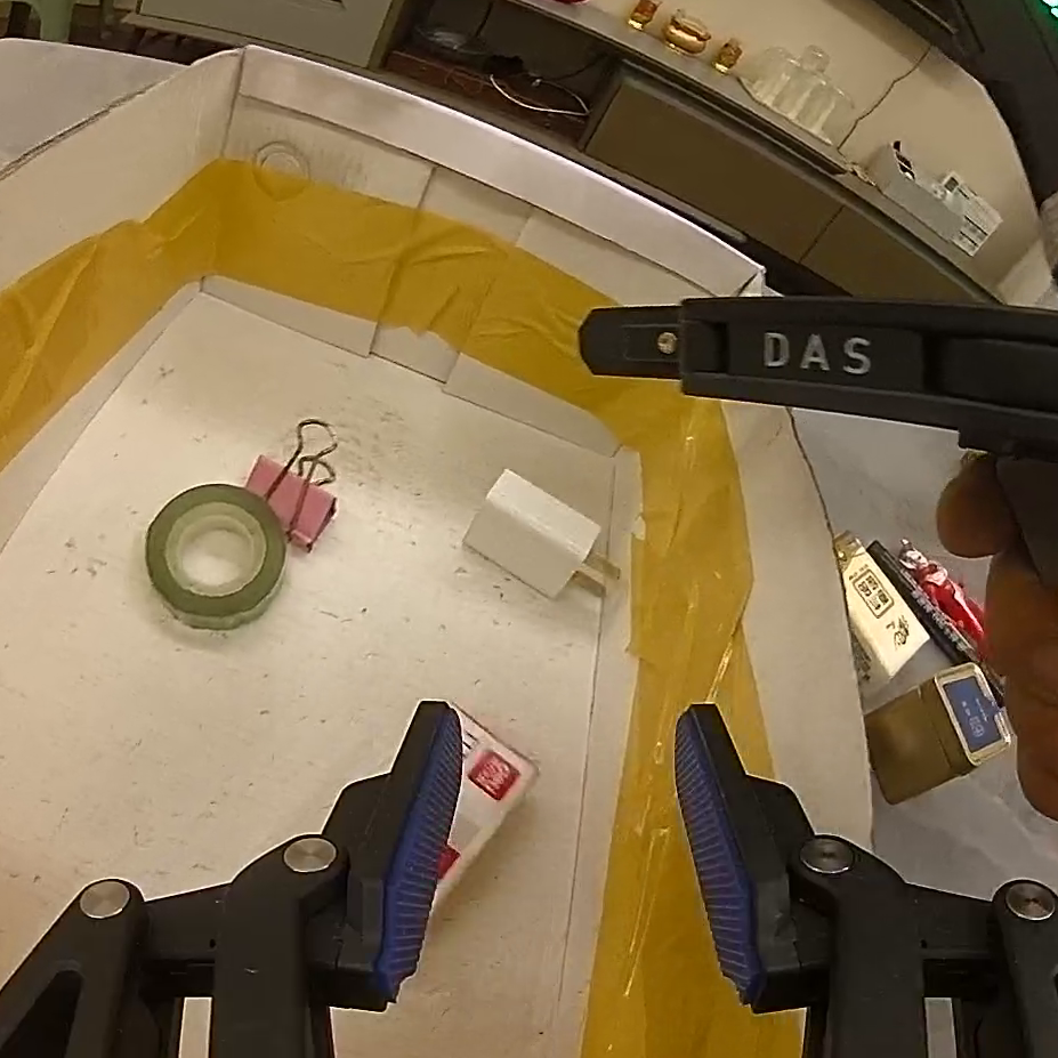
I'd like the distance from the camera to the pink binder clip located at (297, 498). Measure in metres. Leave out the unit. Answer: 0.232
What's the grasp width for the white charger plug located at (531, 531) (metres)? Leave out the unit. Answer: 0.042
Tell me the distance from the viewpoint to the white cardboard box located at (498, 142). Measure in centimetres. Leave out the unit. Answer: 22.3
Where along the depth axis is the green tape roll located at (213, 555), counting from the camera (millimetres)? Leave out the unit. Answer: 208
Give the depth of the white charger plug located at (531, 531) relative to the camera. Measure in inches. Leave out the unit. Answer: 9.8
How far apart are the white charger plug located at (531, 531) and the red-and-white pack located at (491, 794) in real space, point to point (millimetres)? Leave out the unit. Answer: 94
